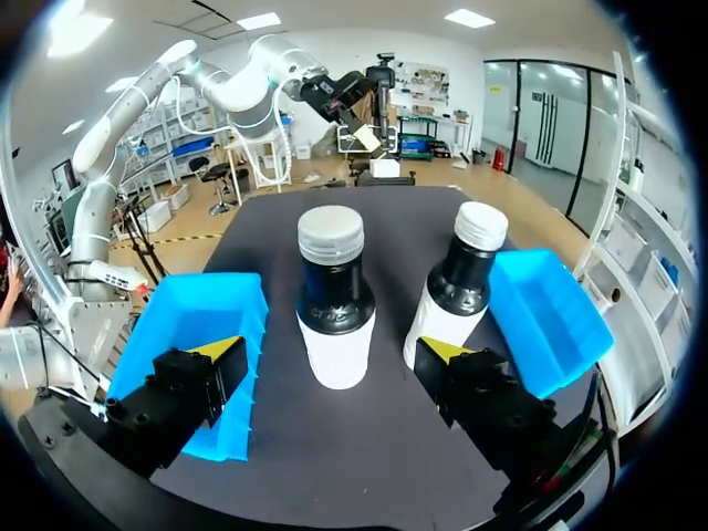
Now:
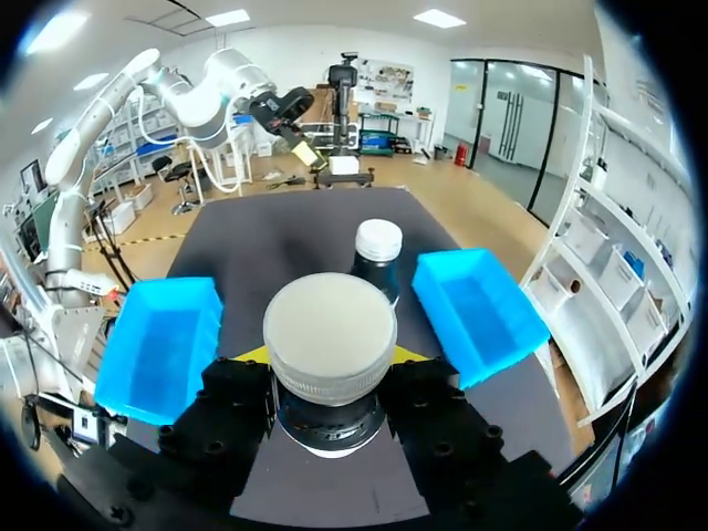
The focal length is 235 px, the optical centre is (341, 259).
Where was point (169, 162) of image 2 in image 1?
[206, 162]
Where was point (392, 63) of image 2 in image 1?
[426, 65]
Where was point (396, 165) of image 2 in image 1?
[436, 169]
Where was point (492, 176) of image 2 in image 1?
[530, 181]
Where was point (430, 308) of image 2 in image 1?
[501, 312]
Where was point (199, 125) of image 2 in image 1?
[244, 110]
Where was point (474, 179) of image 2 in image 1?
[512, 184]
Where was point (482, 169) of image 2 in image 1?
[520, 174]
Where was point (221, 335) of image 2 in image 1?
[265, 342]
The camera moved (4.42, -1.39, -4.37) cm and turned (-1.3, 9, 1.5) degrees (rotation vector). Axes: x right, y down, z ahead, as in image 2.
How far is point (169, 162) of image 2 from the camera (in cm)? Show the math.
In image 1: (206, 162)
Lens distortion: too large to triangulate
Depth by eye ≈ 197.1 cm
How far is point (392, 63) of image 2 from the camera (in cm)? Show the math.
In image 1: (426, 65)
Lens distortion: too large to triangulate
Depth by eye ≈ 332.2 cm
